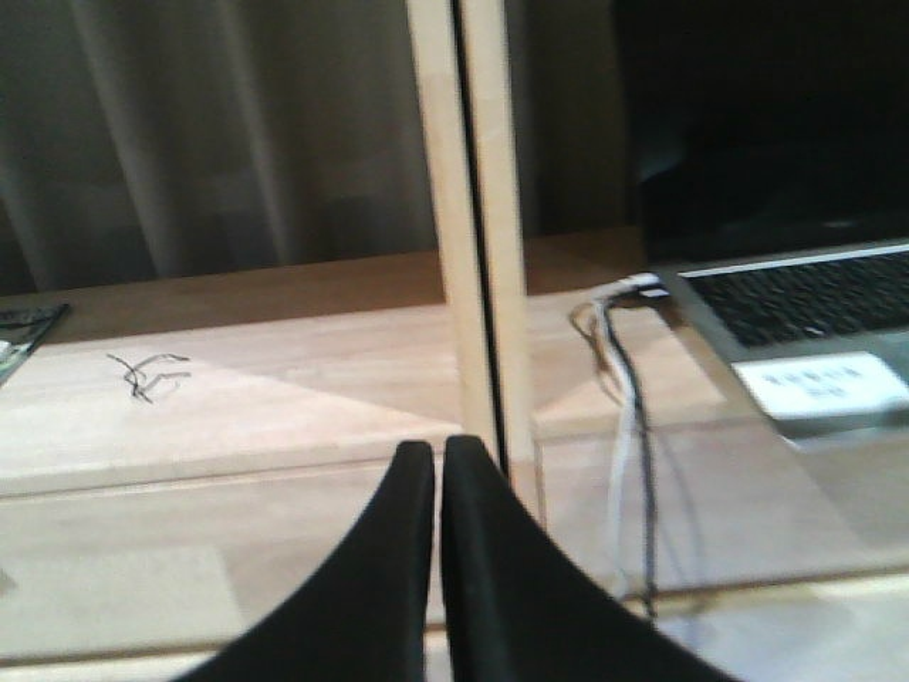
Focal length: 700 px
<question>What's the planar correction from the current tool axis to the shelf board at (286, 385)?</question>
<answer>Move 0.10 metres to the left and 0.15 metres down.</answer>
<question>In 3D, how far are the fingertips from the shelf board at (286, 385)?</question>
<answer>Close to 0.38 metres.</answer>
